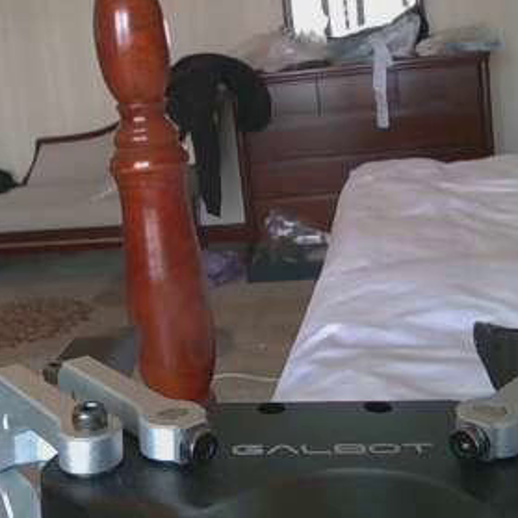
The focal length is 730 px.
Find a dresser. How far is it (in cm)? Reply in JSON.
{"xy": [323, 132], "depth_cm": 336.7}
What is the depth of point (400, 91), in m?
3.28
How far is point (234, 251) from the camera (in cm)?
344.1
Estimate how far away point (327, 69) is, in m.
3.31
